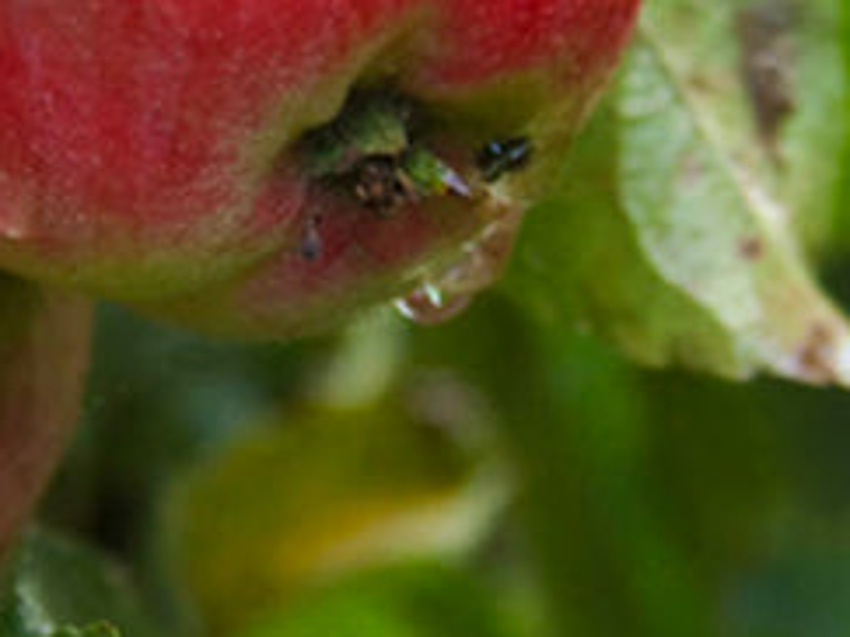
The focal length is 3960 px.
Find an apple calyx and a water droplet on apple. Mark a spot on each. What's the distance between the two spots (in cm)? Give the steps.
Apple calyx: at (400, 155), depth ≈ 27.2 cm
Water droplet on apple: at (463, 271), depth ≈ 29.3 cm
Difference across the image ≈ 1.2 cm
Depth difference = 29.3 - 27.2 = 2.1 cm
Total distance = sqrt(difference across the image^2 + depth difference^2) = sqrt(1.2^2 + 2.1^2) = 2.4 cm
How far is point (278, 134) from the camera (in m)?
0.266
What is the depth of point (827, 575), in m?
0.396
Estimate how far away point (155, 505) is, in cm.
39.8
